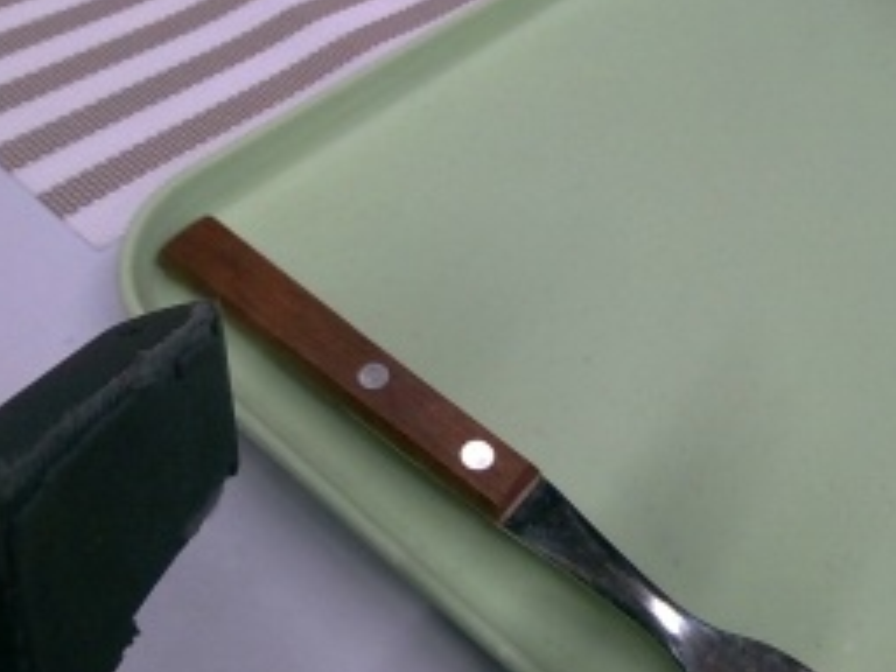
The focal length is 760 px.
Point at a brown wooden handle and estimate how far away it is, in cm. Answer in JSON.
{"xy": [393, 400], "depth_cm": 15.6}
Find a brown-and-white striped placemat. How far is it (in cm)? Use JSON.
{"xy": [117, 5], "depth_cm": 24.2}
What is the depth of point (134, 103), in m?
0.216
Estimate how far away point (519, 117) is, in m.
0.228
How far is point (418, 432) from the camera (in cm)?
15.2
